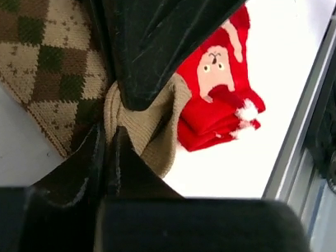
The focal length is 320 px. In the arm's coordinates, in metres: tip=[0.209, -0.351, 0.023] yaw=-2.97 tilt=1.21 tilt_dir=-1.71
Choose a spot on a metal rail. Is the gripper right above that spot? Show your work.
Metal rail: at (308, 101)
Spot straight below the gripper: (98, 133)
Offset right in the picture ~ 0.251 m
Offset up in the picture ~ 0.049 m
Picture right, in the arm's axes = (cos(yaw), sin(yaw)) = (cos(-2.97), sin(-2.97)) = (-0.985, -0.171)
Picture up, in the arm's axes = (-sin(yaw), cos(yaw)) = (0.171, -0.985)
Move = offset right * picture right + offset up * picture up = 0.251 * (-0.985, -0.171) + 0.049 * (0.171, -0.985) = (-0.239, -0.091) m
New position = tip + move = (0.209, -0.351) + (-0.239, -0.091) = (-0.030, -0.442) m
Length of the move = sqrt((-0.239)**2 + (-0.091)**2) = 0.256 m
Lined up (within 0.02 m)? 0.256 >= 0.02, so no
